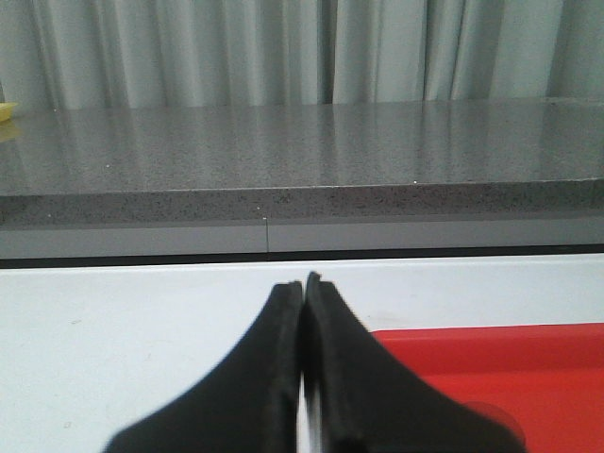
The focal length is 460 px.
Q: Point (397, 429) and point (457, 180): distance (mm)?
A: That's roughly 517 mm.
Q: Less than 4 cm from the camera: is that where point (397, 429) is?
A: no
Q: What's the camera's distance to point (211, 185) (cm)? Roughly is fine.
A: That's 56 cm.
